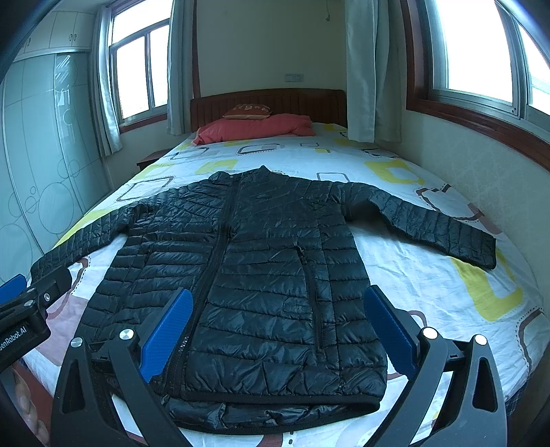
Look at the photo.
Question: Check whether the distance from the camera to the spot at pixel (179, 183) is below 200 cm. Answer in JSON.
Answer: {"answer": true}

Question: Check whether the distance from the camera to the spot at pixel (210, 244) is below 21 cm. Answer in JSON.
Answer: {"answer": false}

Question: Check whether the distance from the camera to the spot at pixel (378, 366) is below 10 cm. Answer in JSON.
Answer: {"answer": false}

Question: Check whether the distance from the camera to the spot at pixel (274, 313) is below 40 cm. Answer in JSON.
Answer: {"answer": true}

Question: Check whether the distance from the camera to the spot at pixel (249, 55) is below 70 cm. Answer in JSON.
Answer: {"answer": false}

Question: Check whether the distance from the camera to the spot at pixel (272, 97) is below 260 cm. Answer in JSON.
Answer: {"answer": true}

